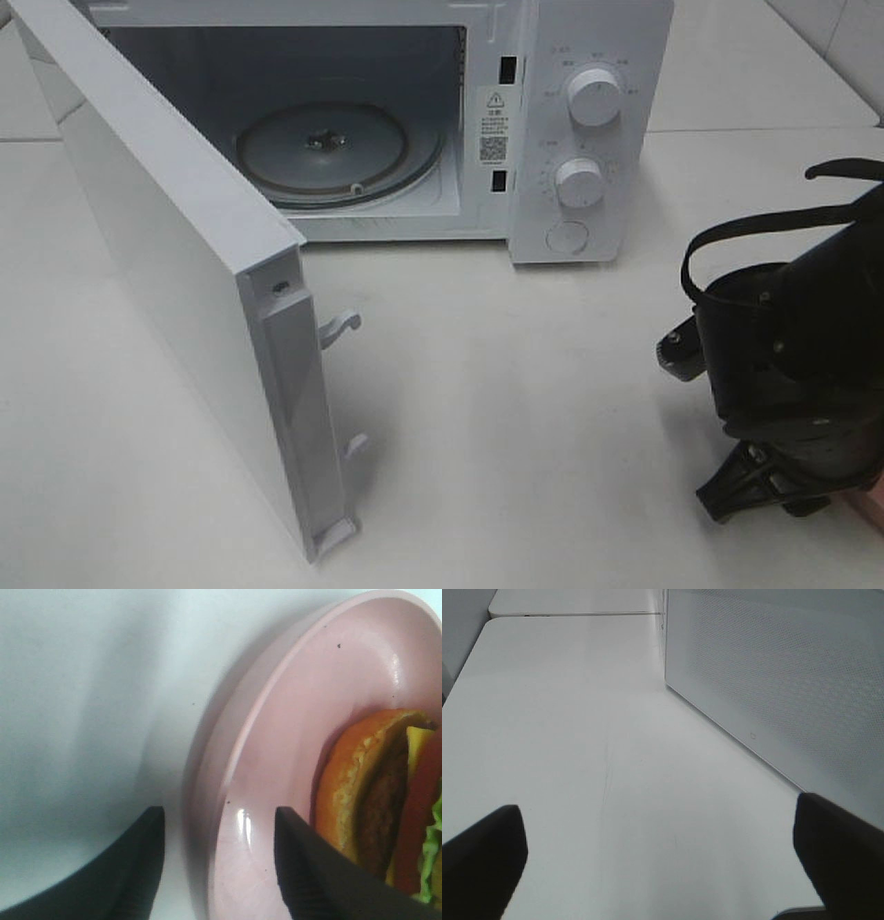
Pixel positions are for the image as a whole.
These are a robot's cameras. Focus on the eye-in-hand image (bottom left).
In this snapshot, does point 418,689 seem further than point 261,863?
Yes

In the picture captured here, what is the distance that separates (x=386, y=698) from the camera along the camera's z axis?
21.8 centimetres

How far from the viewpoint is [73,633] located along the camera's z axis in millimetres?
104

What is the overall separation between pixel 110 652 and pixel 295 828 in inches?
3.13

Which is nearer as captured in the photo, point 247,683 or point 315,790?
point 247,683

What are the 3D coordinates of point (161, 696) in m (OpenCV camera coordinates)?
(-0.022, -0.016, 0.126)

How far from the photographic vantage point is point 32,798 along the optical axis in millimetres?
104

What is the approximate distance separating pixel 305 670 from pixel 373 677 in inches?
2.39

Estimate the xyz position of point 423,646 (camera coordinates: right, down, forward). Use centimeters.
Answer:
(11.7, -5.4, 20.1)

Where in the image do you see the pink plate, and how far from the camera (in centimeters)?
(276, 762), 16.7 centimeters

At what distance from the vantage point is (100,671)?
0.362ft

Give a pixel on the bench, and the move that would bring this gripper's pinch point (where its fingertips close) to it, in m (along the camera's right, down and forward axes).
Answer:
[77, 692], offset (-0.045, -0.046, -0.013)

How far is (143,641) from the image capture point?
0.387ft

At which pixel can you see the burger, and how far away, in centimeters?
(376, 810), 16.5 centimeters

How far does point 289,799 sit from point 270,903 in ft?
0.186

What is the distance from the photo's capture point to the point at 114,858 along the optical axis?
8.2 centimetres

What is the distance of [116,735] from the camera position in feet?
0.386

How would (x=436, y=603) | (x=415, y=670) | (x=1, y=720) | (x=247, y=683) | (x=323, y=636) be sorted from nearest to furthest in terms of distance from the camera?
(x=1, y=720) < (x=247, y=683) < (x=323, y=636) < (x=415, y=670) < (x=436, y=603)

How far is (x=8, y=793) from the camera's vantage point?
100mm
